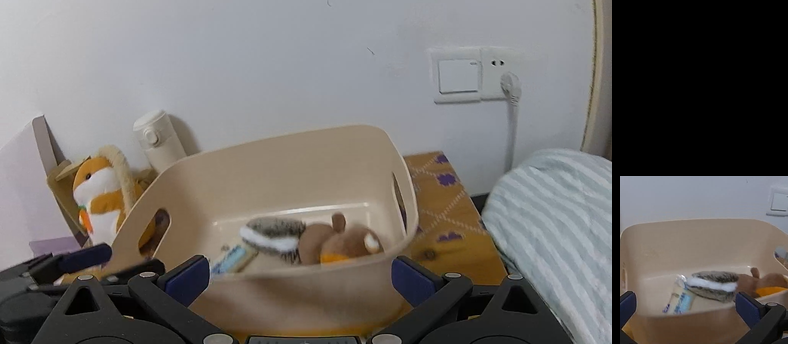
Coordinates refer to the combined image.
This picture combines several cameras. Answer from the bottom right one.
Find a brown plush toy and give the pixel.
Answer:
[767, 281]

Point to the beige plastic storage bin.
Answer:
(677, 246)

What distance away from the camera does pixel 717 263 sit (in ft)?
1.341

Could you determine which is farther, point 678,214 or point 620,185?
point 678,214

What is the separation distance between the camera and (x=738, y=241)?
15.58 inches

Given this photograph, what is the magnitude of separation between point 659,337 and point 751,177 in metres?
0.432

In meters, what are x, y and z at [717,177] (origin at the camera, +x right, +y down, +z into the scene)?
(0.035, -0.194, 0.414)

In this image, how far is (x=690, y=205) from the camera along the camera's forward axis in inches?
16.89

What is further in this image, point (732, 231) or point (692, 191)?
point (692, 191)

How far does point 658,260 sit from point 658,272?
0.030 metres

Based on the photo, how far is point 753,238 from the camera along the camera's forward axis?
39.7cm

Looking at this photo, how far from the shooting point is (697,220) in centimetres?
34.0

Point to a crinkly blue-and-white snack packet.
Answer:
(680, 298)

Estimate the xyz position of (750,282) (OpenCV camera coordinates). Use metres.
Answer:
(0.080, 0.038, 0.314)

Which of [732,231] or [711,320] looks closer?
[711,320]

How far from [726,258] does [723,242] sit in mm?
40

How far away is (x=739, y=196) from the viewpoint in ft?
1.519

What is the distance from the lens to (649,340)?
6.79 inches

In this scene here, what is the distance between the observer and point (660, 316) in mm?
154

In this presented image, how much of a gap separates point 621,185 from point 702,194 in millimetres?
187
